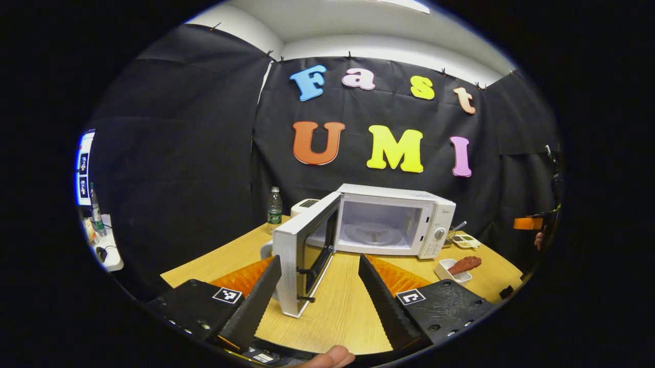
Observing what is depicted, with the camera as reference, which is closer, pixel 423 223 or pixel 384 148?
pixel 423 223

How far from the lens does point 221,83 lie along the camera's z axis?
1.920 ft

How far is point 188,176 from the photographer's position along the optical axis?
0.58 m

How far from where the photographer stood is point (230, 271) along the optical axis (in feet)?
1.05

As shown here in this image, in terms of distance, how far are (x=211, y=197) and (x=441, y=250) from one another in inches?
43.79

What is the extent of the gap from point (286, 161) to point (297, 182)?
152 millimetres

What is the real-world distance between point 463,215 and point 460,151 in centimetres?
44.1

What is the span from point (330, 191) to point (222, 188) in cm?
59.8

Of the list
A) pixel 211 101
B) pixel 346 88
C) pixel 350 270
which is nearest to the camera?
pixel 350 270

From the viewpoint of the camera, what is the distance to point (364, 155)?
2.848 feet

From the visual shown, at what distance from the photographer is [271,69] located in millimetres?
856

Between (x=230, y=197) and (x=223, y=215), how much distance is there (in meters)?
0.12

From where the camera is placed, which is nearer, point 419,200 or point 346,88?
point 419,200

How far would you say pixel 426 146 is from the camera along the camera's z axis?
0.80 m

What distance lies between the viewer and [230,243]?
46.9cm

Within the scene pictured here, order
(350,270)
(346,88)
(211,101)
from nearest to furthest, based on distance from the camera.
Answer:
(350,270) → (211,101) → (346,88)

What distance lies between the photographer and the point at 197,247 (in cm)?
61.9

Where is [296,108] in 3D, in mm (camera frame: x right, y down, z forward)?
(-178, -546, 896)

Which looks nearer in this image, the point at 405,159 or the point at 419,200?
the point at 419,200

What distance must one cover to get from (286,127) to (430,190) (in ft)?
3.07

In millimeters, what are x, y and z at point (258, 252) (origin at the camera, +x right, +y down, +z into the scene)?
(-211, 239, 448)

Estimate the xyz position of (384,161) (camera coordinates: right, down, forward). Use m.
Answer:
(0.328, -0.154, 0.856)

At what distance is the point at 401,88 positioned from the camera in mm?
794
